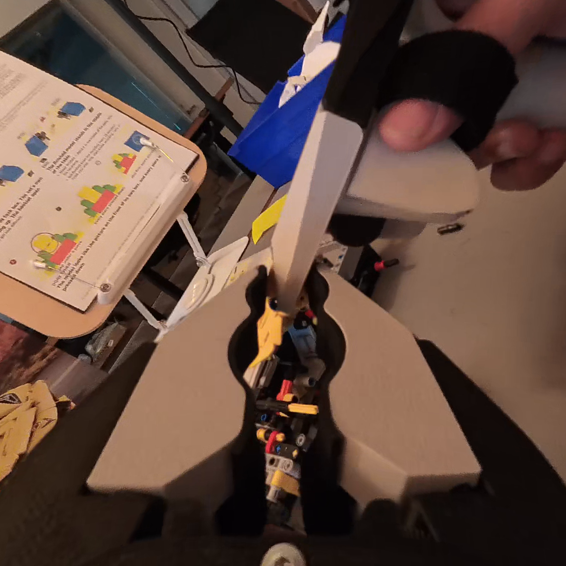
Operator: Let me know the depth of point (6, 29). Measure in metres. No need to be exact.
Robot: 3.64 m
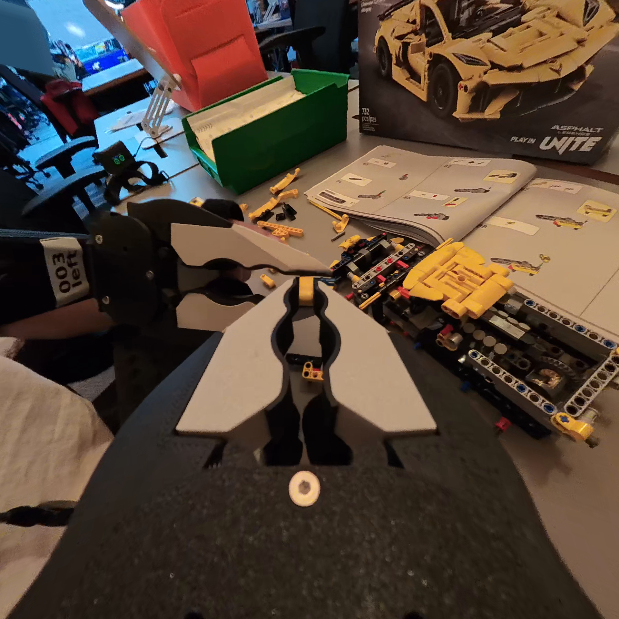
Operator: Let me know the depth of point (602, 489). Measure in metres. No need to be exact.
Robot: 0.16 m
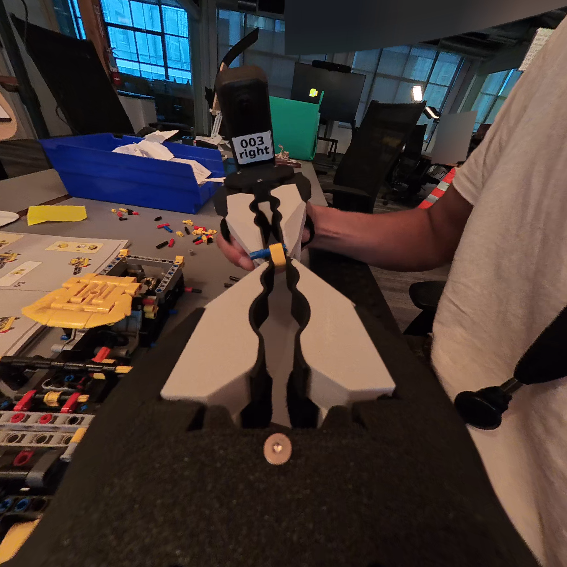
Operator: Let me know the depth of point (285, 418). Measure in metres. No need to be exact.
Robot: 0.20 m
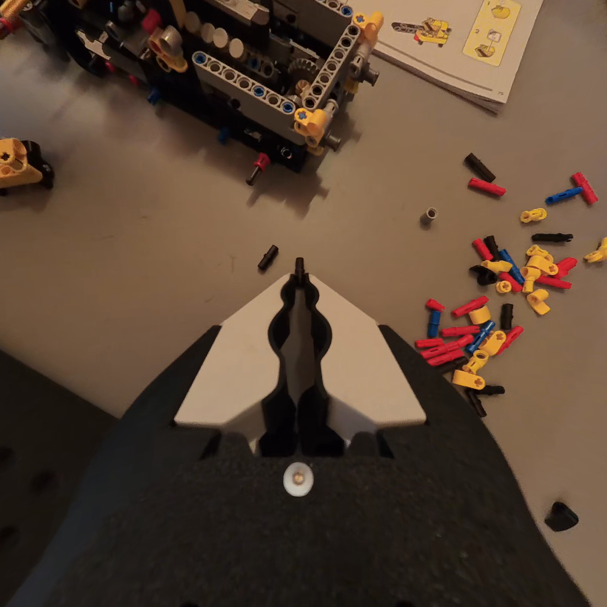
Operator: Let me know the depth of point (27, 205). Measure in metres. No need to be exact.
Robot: 0.15 m
